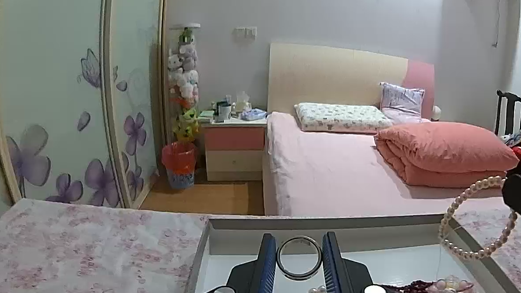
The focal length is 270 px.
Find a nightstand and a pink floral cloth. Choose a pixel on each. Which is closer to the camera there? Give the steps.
Nightstand: at (234, 144), depth: about 189.0 cm
Pink floral cloth: at (87, 265), depth: about 23.4 cm
Depths: 23.4 < 189.0
Closer: pink floral cloth
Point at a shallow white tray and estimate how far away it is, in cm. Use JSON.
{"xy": [399, 249], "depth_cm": 31.8}
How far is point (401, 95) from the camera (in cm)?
206.6
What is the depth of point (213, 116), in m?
1.898
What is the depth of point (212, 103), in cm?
205.8
